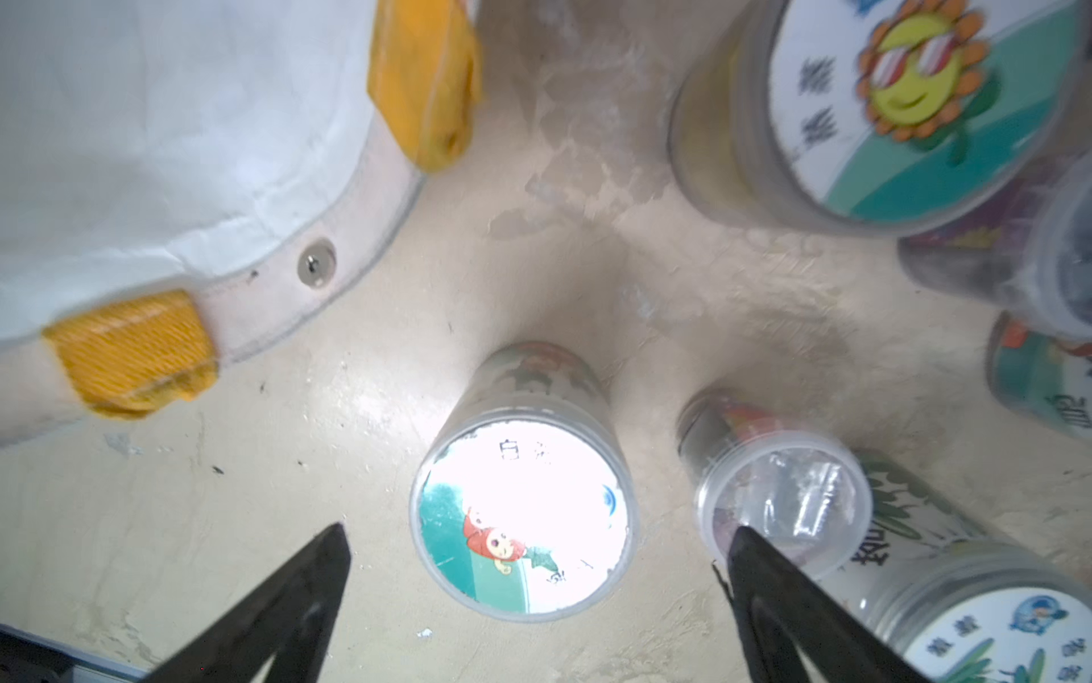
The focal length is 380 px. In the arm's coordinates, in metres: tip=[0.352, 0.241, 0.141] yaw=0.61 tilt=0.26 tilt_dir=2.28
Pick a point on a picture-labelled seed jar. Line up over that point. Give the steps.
Picture-labelled seed jar: pixel (521, 499)
Going straight down, the gripper lands at: (545, 467)
Error right in the picture ≈ -0.009 m
Error up in the picture ≈ -0.012 m
Picture right, in the arm's axes = (cos(yaw), sin(yaw)) = (cos(0.61), sin(0.61)) = (0.820, 0.573)
Picture up, in the arm's axes = (-sin(yaw), cos(yaw)) = (-0.573, 0.820)
Move = error right × picture right + error up × picture up = -0.009 × (0.820, 0.573) + (-0.012) × (-0.573, 0.820) = (-0.001, -0.015) m
Goal = tip + move = (0.352, 0.241) + (-0.001, -0.015) = (0.351, 0.226) m
Length of the move = √((-0.001)² + (-0.015)²) = 0.015 m
Lined up before the move (within 0.02 m)? 0.015 < 0.02, so yes
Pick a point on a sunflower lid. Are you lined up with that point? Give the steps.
Sunflower lid: pixel (919, 93)
Going straight down, the gripper lands at: (545, 467)
Error right in the picture ≈ 0.097 m
Error up in the picture ≈ 0.108 m
Picture right, in the arm's axes = (cos(yaw), sin(yaw)) = (cos(0.61), sin(0.61)) = (0.820, 0.573)
Picture up, in the arm's axes = (-sin(yaw), cos(yaw)) = (-0.573, 0.820)
Move = error right × picture right + error up × picture up = 0.097 × (0.820, 0.573) + 0.108 × (-0.573, 0.820) = (0.018, 0.144) m
Goal = tip + move = (0.352, 0.241) + (0.018, 0.144) = (0.370, 0.385) m
Length of the move = √(0.018² + 0.144²) = 0.145 m
Lined up (within 0.02 m)? 0.145 ≥ 0.02, so no
